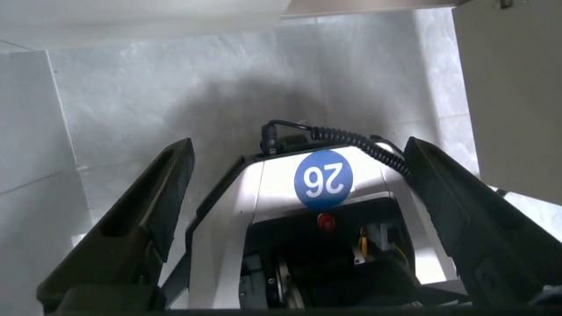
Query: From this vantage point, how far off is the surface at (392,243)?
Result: 0.519 m
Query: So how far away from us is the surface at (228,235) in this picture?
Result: 0.454 m
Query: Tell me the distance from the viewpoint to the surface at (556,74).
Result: 0.427 m
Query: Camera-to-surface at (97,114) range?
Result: 0.574 m
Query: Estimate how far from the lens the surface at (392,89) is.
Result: 0.685 m
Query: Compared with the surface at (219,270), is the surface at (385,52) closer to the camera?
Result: no
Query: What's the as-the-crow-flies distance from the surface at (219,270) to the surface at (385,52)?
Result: 0.588 m
